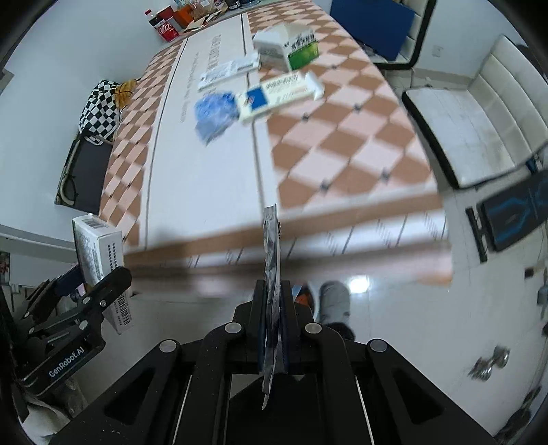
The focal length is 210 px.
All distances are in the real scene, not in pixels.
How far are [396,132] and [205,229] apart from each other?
0.323 m

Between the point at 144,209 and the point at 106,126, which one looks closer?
the point at 144,209

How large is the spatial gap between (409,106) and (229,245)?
827 mm

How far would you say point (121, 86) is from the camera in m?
0.766

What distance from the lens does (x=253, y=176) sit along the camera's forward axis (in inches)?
11.68

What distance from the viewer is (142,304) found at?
1134 millimetres

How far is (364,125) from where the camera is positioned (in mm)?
263

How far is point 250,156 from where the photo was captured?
12.00 inches

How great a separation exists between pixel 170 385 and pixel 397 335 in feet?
3.433

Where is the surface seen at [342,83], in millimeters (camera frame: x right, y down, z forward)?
(122, -259, 286)

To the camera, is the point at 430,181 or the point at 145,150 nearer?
the point at 430,181

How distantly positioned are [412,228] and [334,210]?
0.107 m

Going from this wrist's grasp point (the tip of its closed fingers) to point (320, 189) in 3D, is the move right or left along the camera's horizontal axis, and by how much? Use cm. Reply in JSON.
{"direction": "right", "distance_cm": 6.1}

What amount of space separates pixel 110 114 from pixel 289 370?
1.423 meters

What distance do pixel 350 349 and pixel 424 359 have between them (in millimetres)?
1139

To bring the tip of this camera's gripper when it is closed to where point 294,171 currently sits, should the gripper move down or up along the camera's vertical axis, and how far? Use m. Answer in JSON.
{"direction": "up", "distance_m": 0.119}

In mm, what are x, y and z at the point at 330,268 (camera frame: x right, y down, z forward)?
(72, 46, 253)

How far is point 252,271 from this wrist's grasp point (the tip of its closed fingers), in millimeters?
152

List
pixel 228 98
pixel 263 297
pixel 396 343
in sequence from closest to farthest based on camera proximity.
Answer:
pixel 263 297 < pixel 228 98 < pixel 396 343

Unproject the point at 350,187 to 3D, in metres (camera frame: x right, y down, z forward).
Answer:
(0.101, -0.057, 0.255)

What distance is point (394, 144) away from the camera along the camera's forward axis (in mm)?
245

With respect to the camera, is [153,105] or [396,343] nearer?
[153,105]

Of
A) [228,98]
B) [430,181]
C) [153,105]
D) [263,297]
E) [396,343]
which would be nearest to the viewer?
[263,297]

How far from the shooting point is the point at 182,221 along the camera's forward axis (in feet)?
1.057

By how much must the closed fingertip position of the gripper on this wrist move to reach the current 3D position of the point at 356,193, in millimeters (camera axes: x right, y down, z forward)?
(105, -85, 122)

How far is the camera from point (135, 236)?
356 mm

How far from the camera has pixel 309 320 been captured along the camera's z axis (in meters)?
0.086
